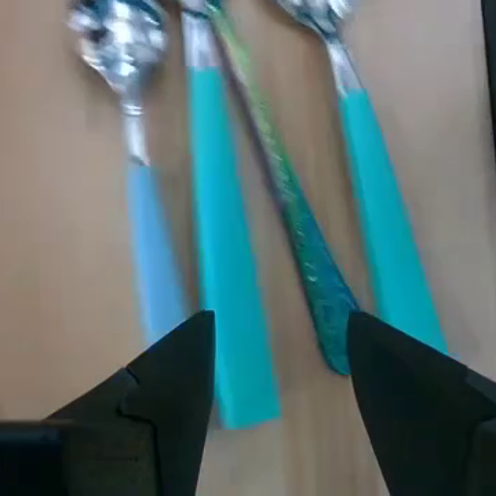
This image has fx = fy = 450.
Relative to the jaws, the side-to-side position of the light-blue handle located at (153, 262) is 4cm to the left.
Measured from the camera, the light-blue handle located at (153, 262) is 14cm away.
